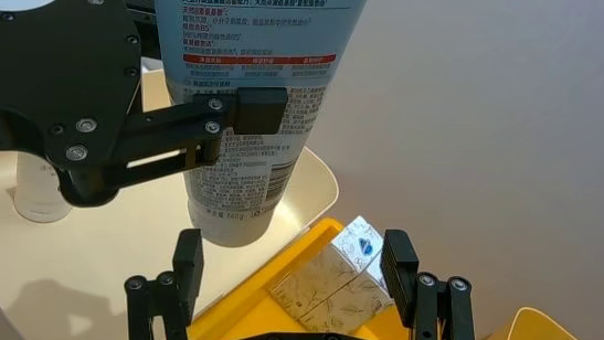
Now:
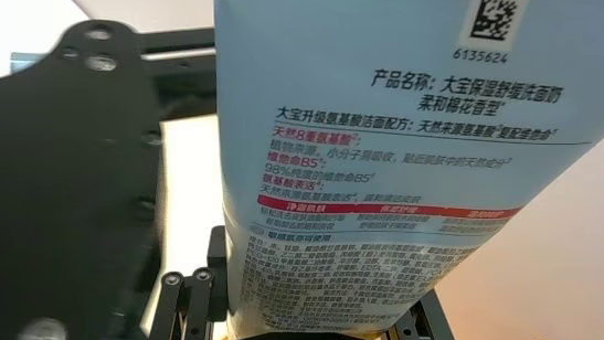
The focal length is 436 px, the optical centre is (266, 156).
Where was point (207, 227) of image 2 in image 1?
hidden
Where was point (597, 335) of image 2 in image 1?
[577, 299]
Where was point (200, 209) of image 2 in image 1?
hidden
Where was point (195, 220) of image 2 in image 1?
hidden
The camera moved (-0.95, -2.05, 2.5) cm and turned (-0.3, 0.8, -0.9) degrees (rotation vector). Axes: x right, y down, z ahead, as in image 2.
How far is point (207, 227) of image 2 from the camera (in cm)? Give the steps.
Same point in image 1: hidden, so can't triangulate
Estimated depth ≈ 45.4 cm
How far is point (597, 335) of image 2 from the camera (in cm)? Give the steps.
Same point in image 1: (577, 299)
Lens distortion: small
Corrected for the turn = (577, 299) rotated by (0.3, -0.8, 0.9) degrees = (565, 300)
Disparity in y = 300 - 335 = -35 px
Pixels from centre = 300 - 156 = 144 px
Depth = (focal length × move down - pixels from centre × move ahead) / disparity = (436 × (-2.05) - 144 × 2.5) / (-35) = (-893.8 - 360) / (-35) = -1253.8 / (-35) = 35.8 cm
